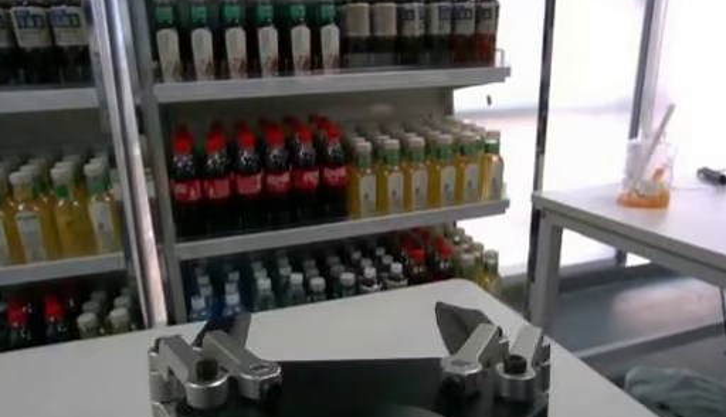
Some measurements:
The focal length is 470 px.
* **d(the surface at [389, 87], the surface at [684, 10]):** 1.90 meters
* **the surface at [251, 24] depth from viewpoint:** 1.08 meters
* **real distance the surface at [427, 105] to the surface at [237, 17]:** 0.76 meters
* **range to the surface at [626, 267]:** 2.47 meters
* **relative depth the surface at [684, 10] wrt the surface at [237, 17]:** 1.22 meters
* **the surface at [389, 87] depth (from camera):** 1.18 meters
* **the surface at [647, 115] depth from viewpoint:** 2.29 meters
